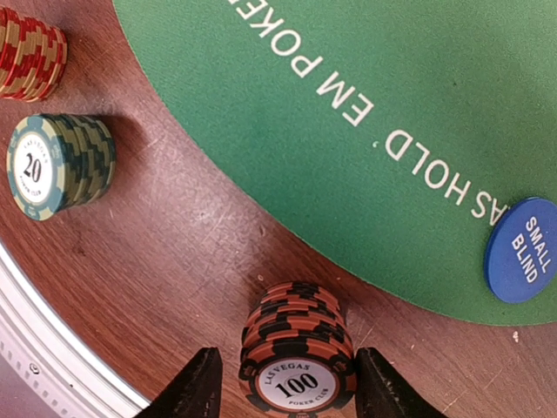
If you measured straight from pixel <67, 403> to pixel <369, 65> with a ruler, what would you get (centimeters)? About 29.4 cm, straight-line.
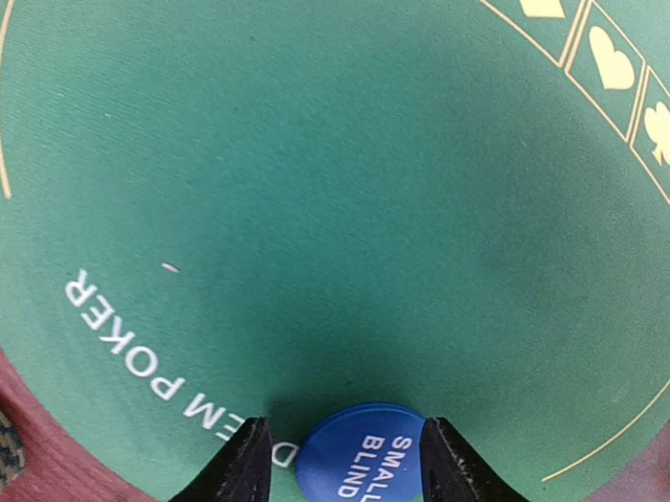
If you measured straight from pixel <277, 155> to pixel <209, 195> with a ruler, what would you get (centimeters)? About 2.1 cm, straight-line.
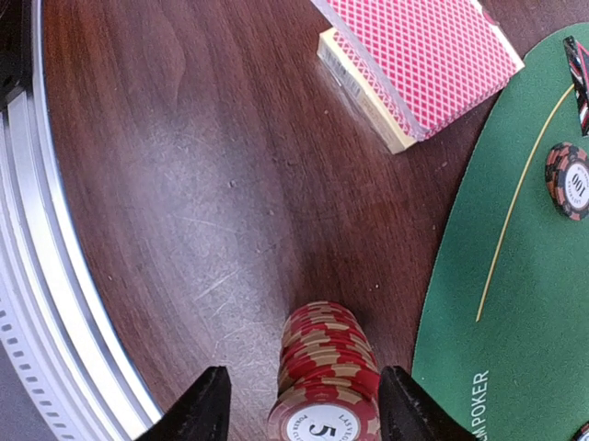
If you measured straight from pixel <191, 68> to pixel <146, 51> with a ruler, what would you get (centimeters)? About 3.2 cm, straight-line.
